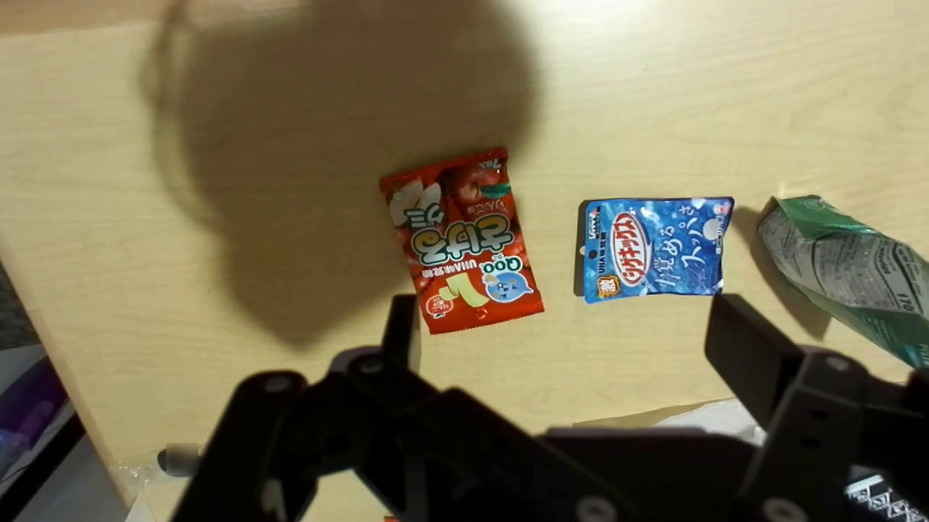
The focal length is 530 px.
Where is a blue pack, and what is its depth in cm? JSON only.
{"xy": [657, 248], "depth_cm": 43.3}
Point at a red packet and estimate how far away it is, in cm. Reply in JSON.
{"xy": [461, 241], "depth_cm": 41.7}
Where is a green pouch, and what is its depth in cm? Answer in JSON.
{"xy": [857, 271], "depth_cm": 33.4}
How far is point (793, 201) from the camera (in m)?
0.42
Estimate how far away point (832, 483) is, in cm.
7.5
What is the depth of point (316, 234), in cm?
43.4
